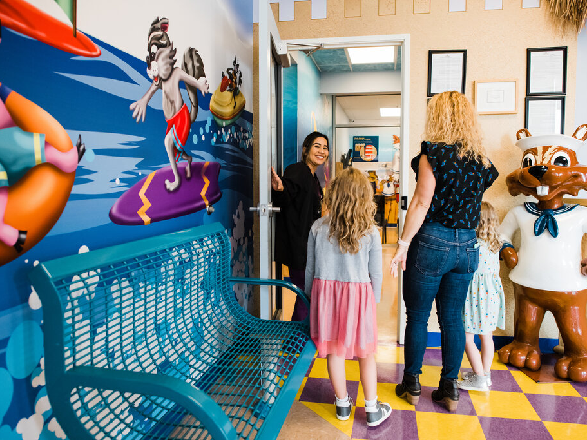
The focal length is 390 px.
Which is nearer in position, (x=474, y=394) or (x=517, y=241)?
(x=474, y=394)

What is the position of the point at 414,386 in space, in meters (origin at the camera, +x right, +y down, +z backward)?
(0.62, 0.86, -1.99)

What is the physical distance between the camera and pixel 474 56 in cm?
261

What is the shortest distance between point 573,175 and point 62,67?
8.24 ft

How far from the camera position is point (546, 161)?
2286mm

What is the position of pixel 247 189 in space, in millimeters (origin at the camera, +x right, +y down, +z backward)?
(-323, -220, -2782)

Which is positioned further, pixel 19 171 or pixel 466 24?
pixel 466 24

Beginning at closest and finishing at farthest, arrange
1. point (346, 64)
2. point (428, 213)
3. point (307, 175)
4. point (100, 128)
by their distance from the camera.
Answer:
point (100, 128) < point (428, 213) < point (307, 175) < point (346, 64)

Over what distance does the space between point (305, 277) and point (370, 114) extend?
618 cm

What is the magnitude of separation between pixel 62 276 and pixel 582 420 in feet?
7.60

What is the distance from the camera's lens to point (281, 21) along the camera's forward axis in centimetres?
281

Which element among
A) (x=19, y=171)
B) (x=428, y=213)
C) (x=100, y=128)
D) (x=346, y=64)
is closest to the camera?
(x=19, y=171)

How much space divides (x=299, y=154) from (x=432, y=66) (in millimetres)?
1778

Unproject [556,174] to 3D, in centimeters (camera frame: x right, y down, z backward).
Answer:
(152, -26, -220)

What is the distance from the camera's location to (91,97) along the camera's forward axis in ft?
3.98

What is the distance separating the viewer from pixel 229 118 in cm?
236

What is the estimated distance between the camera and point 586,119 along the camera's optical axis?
2528 millimetres

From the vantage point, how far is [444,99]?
6.21ft

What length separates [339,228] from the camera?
5.61 feet

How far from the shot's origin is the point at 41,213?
104 cm

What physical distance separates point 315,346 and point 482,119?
196cm

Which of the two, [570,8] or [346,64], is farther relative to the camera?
[346,64]

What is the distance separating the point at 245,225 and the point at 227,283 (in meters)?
0.85
